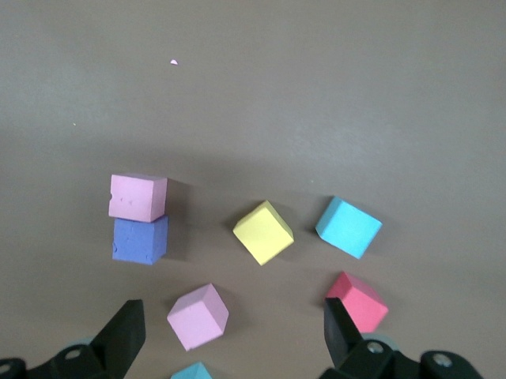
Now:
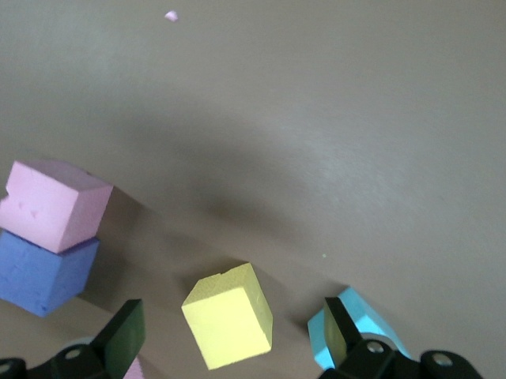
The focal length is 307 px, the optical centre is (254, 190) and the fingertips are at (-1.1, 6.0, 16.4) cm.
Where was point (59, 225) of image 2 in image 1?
[147, 204]
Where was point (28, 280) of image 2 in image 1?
[138, 244]
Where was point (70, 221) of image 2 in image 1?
[152, 200]
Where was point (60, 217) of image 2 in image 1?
[146, 199]
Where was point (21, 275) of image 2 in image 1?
[133, 242]
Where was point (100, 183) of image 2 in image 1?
[160, 177]
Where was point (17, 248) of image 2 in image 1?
[126, 226]
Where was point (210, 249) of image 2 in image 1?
[239, 199]
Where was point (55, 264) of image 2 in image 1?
[151, 228]
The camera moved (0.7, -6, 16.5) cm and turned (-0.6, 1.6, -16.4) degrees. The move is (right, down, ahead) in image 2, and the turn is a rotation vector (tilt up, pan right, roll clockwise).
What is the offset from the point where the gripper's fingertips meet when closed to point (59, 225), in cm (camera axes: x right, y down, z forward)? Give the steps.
Same point in image 1: (147, 204)
Lens distortion: small
Corrected for the turn = (147, 204) rotated by (0.6, -1.6, 16.4) degrees = (138, 169)
Disparity in x = 138 - 59 = 79 px
Pixels from centre = 138 - 254 = -116 px
Depth = (focal length · move right - pixels from centre · move ahead) / disparity = (307 · 0.7 - (-116) · 16.5) / 79 = (214.9 - (-1914)) / 79 = 2128.9 / 79 = 26.9 cm
Right of the camera ≈ -17.3 cm
Down from the camera ≈ 3.1 cm
Offset = (right, down, depth) - fingertips = (-17.3, 3.1, 26.9) - (-1.1, 6.0, 16.4) = (-16.2, -2.9, 10.5) cm
Between the fingers? no
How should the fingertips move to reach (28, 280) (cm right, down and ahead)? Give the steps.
Same point in image 1: (138, 244)
Lens distortion: small
Corrected for the turn = (138, 244) rotated by (0.6, -1.6, 16.4) degrees = (118, 205)
Disparity in x = 118 - 28 = 90 px
Pixels from centre = 118 - 254 = -136 px
Depth = (focal length · move right - pixels from centre · move ahead) / disparity = (307 · 0.7 - (-136) · 16.5) / 90 = (214.9 - (-2244)) / 90 = 2458.9 / 90 = 27.3 cm
Right of the camera ≈ -20.4 cm
Down from the camera ≈ 8.1 cm
Offset = (right, down, depth) - fingertips = (-20.4, 8.1, 27.3) - (-1.1, 6.0, 16.4) = (-19.3, 2.1, 10.9) cm
Between the fingers? no
